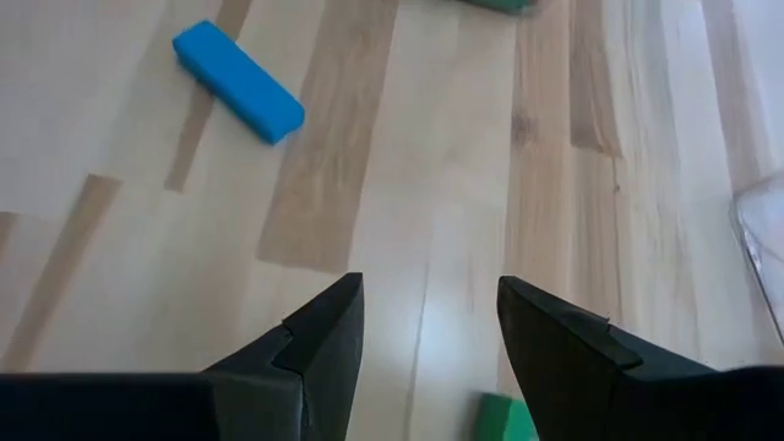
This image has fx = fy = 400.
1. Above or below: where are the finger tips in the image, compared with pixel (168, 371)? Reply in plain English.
The finger tips appear above pixel (168, 371) in the image.
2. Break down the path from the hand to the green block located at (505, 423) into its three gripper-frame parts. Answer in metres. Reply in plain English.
0.036 m to the right, 0.089 m down and 0.036 m forward in the hand's frame.
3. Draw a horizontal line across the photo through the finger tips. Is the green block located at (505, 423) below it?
Yes.
